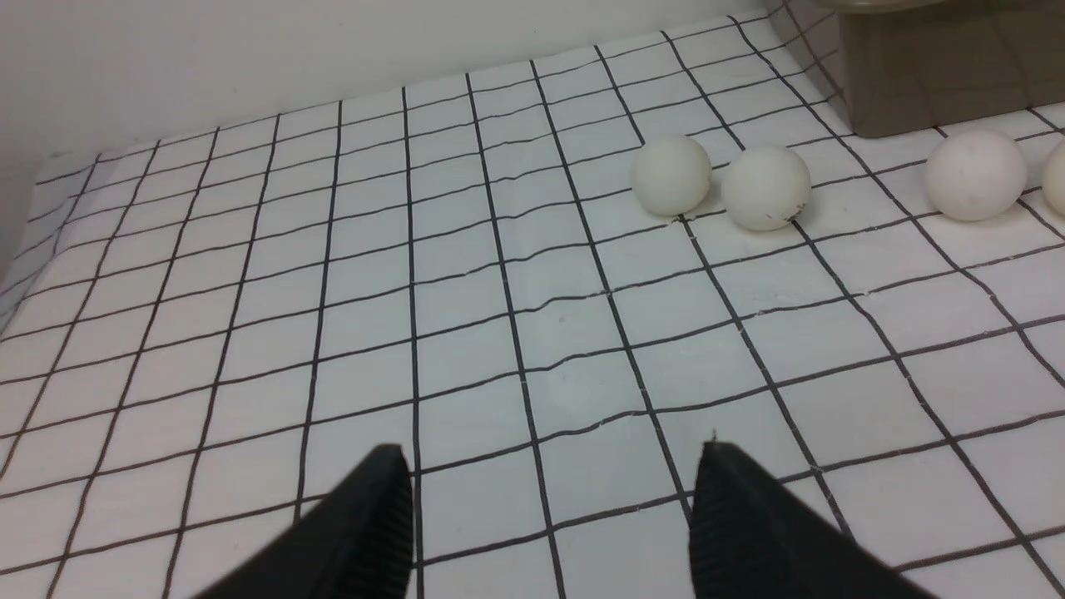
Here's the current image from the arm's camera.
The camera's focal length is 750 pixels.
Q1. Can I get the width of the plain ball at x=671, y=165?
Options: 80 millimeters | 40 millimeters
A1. 40 millimeters

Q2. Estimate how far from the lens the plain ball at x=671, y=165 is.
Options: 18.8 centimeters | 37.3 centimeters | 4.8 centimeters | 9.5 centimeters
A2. 37.3 centimeters

